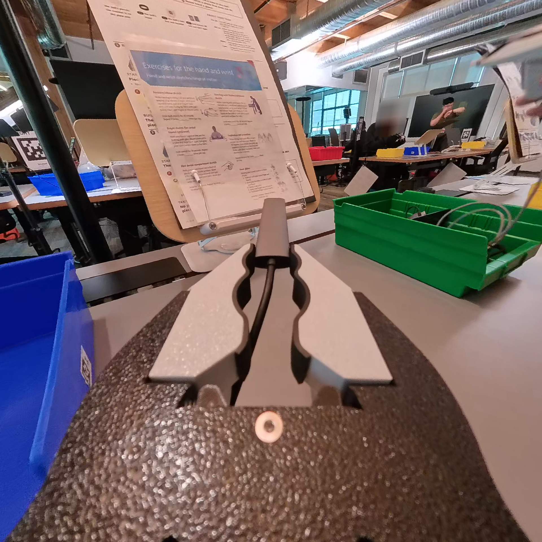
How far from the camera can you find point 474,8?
12.555ft

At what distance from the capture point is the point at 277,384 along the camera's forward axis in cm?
23.3

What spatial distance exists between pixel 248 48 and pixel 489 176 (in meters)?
1.13

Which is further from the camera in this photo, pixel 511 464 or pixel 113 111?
pixel 113 111

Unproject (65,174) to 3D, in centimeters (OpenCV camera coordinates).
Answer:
(-51.5, -24.1, 56.9)

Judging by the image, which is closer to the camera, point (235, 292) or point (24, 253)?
point (235, 292)

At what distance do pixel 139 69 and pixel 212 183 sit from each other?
0.18 meters

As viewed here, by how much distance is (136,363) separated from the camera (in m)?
0.07

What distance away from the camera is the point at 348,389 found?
62 millimetres

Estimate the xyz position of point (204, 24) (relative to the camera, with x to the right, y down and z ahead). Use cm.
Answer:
(-11.8, -43.6, 40.1)

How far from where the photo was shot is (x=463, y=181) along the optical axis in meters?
1.25

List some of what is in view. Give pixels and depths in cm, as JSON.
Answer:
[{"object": "slim grey adapter block", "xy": [272, 225], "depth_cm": 15.3}, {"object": "blue bin", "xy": [35, 352], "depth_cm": 28.2}, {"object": "green bin", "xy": [425, 249], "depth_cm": 35.9}, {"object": "table", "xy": [439, 352], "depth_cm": 26.2}]

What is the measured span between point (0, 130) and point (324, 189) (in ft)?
15.59

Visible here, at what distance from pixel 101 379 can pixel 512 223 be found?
0.58 meters

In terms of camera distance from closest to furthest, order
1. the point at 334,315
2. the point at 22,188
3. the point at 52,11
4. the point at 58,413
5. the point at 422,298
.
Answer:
the point at 334,315 < the point at 58,413 < the point at 422,298 < the point at 22,188 < the point at 52,11

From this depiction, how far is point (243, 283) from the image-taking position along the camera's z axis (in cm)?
10.1

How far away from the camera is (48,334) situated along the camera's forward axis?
30.8cm

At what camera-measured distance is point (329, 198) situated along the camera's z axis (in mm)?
4147
